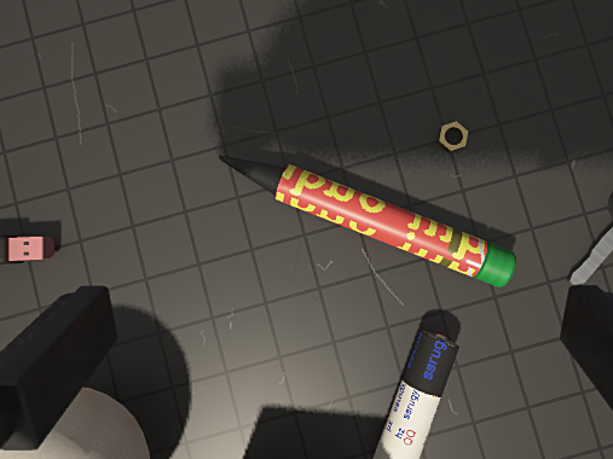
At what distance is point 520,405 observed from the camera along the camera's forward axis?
0.17 metres

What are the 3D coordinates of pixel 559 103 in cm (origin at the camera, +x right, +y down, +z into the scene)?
(9.4, -4.7, 17.5)

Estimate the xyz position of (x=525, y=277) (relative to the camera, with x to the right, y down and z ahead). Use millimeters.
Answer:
(80, 17, 172)

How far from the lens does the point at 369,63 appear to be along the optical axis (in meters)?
0.18

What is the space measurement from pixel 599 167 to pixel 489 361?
82 mm

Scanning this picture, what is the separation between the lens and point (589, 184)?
0.17m

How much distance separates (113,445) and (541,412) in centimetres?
14.1

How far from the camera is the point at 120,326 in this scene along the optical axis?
18.3 centimetres

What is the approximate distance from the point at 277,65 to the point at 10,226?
0.12 metres

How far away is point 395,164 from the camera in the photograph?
0.18m

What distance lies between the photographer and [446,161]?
17.7 cm

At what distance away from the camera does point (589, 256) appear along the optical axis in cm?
16.8

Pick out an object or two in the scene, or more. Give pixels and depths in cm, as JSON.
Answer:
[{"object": "nut", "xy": [458, 131], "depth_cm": 17.4}, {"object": "battery", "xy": [414, 410], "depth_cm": 15.9}, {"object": "marker", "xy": [381, 220], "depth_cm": 16.4}]

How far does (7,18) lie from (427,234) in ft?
0.59

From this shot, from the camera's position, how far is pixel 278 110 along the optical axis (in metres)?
0.18
